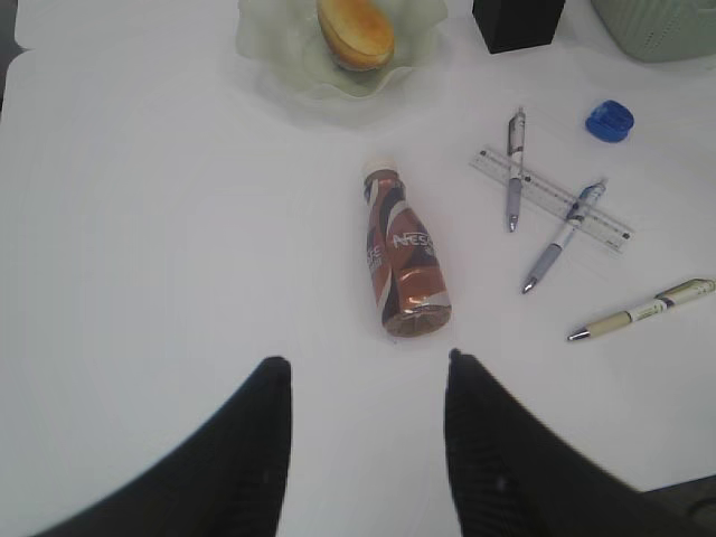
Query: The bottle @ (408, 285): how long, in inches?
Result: Maybe 6.5 inches.
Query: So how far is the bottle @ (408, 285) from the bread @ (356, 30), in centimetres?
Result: Approximately 28.1 centimetres.
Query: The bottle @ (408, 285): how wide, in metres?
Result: 0.053 metres wide.
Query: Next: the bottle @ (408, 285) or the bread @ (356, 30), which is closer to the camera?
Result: The bottle is closest.
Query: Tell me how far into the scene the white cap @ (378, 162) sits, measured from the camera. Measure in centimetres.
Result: That's 50.5 centimetres.
